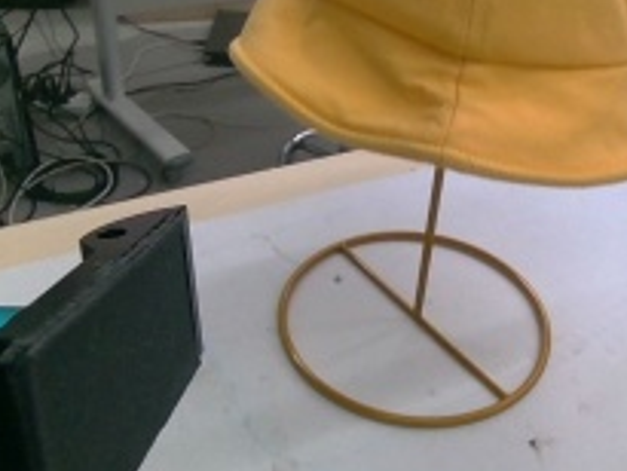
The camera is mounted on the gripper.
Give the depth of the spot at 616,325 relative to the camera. Approx. 15.3 inches.
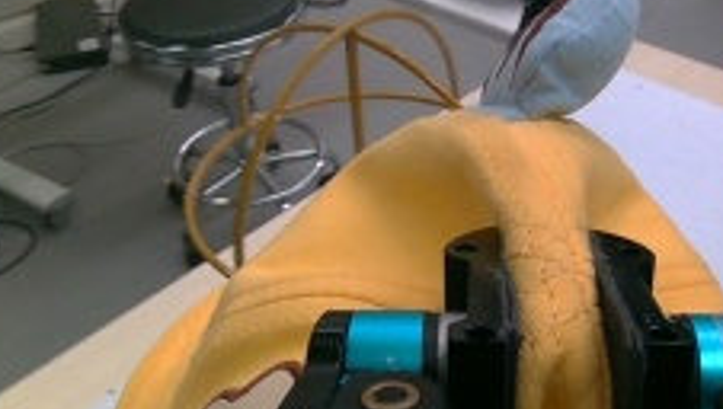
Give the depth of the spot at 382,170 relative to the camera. Approx. 6.4 inches.
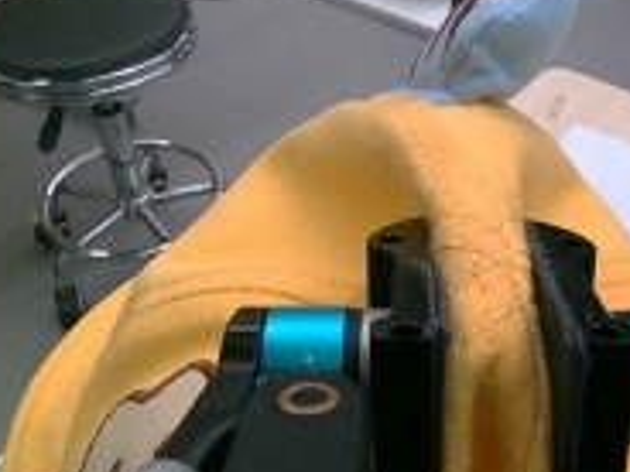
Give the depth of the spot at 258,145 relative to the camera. Approx. 66.4 inches.
